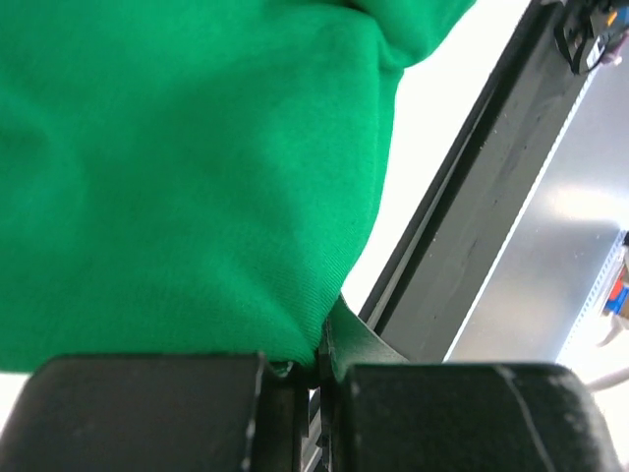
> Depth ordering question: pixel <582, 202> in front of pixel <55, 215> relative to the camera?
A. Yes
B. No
B.
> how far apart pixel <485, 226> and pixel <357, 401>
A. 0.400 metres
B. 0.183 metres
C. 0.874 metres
A.
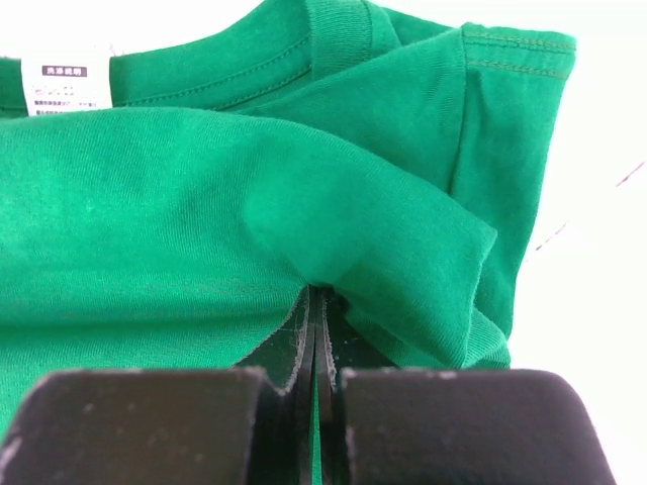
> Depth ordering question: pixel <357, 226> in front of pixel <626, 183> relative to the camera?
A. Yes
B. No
A.
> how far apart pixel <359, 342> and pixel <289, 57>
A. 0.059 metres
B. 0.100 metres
B.
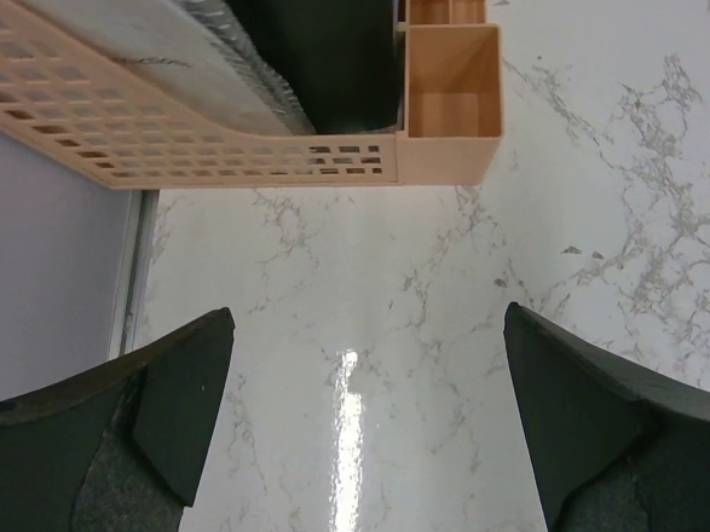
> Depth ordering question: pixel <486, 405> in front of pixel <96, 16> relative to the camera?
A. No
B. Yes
A.
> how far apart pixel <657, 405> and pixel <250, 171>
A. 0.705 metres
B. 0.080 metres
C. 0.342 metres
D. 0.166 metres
C.
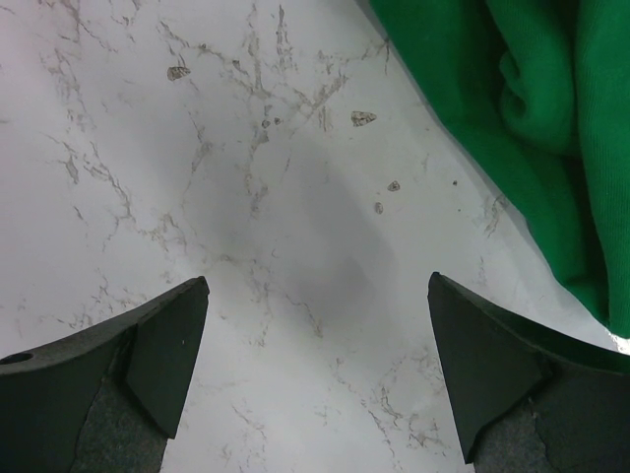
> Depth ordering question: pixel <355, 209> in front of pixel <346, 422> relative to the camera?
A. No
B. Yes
B.
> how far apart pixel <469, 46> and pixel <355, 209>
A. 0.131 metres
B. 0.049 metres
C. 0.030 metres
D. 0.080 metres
D.
